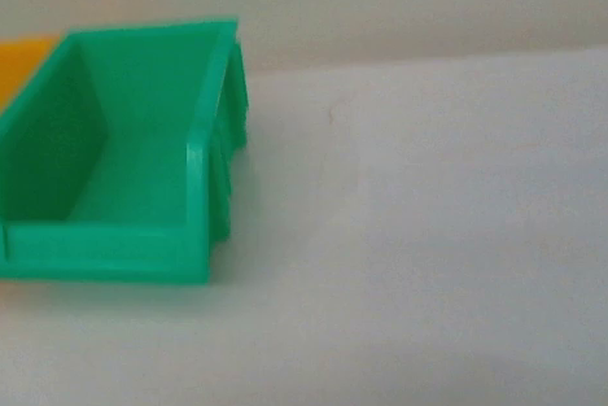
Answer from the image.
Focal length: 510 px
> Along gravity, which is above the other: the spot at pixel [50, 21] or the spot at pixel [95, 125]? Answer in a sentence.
Of the spot at pixel [50, 21] and the spot at pixel [95, 125], the spot at pixel [50, 21] is higher.
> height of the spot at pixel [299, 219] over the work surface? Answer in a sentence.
Relative to the work surface, the height of the spot at pixel [299, 219] is 0.0cm.
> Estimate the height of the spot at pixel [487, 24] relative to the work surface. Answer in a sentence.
Measured up from the work surface, the spot at pixel [487, 24] is at 2.0cm.
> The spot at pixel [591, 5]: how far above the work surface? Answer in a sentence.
Measured up from the work surface, the spot at pixel [591, 5] is at 2.8cm.
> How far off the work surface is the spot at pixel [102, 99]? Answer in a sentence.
Measured up from the work surface, the spot at pixel [102, 99] is at 3.4cm.
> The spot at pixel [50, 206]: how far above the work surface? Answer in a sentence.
Measured up from the work surface, the spot at pixel [50, 206] is at 2.5cm.
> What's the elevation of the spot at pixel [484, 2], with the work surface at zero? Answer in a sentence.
Measured up from the work surface, the spot at pixel [484, 2] is at 3.8cm.
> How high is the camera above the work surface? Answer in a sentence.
The lens's height over the work surface is 20.5cm.
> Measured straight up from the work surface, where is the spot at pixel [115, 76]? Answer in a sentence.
Measured up from the work surface, the spot at pixel [115, 76] is at 5.0cm.
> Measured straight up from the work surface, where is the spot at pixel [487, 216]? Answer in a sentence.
The spot at pixel [487, 216] is 0.0cm above the work surface.
